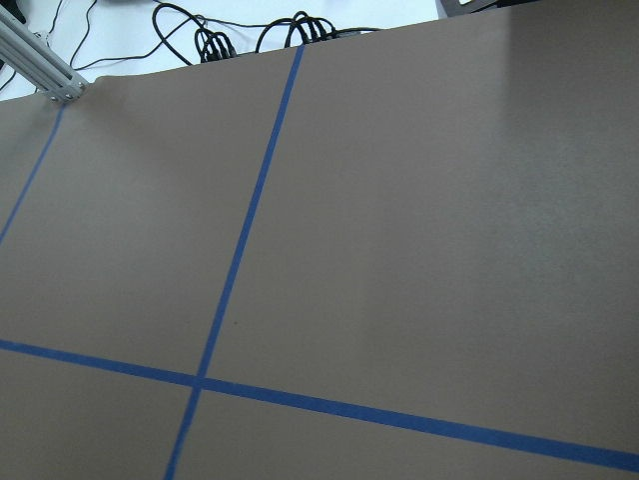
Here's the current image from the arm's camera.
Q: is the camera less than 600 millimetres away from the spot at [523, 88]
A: yep
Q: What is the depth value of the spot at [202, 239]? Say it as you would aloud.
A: four hundred eighty-four millimetres
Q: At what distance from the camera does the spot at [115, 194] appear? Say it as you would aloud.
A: five hundred seventy-two millimetres
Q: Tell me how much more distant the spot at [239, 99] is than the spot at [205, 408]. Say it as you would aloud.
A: one hundred fifty-eight millimetres
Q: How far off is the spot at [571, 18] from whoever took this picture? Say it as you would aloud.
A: four hundred twenty-one millimetres
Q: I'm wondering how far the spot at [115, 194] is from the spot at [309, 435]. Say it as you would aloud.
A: three hundred eighty-seven millimetres
